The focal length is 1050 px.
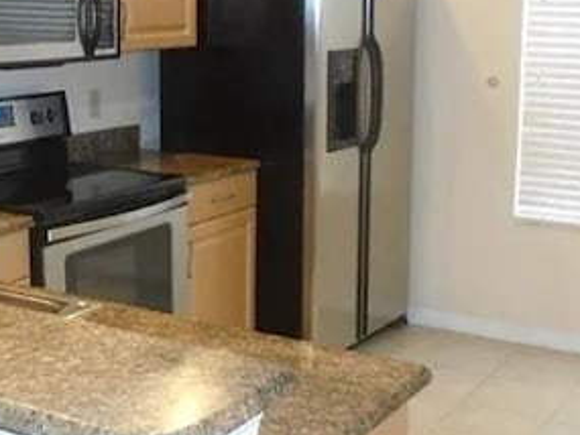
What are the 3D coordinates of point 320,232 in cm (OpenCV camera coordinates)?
(12, 6, 424)

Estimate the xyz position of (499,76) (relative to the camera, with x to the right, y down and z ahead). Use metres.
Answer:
(0.92, -0.62, 4.64)

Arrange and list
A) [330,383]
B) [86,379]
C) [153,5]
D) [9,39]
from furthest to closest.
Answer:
[153,5] → [9,39] → [330,383] → [86,379]

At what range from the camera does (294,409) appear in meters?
1.61

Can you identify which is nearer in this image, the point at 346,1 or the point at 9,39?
the point at 9,39

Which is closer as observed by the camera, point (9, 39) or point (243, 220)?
point (9, 39)

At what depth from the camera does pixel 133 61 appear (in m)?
4.36

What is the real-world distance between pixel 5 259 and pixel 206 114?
1.47 meters

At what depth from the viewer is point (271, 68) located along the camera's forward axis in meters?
4.10

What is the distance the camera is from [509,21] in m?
4.57

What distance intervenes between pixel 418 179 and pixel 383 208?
352 mm

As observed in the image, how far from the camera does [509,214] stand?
15.6 ft

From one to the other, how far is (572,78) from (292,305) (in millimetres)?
1551

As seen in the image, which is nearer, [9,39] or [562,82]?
[9,39]

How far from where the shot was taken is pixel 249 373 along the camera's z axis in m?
1.16

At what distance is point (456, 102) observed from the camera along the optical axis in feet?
15.6

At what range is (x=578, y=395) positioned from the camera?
4.19 m

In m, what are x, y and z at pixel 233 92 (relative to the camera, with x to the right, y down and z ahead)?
(-0.23, -0.51, 4.22)

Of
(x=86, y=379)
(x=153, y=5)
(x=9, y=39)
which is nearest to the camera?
(x=86, y=379)

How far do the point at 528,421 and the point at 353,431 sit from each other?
2512 millimetres

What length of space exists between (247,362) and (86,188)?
243 cm

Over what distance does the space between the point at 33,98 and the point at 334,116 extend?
47.1 inches

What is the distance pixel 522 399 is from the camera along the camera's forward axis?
413cm
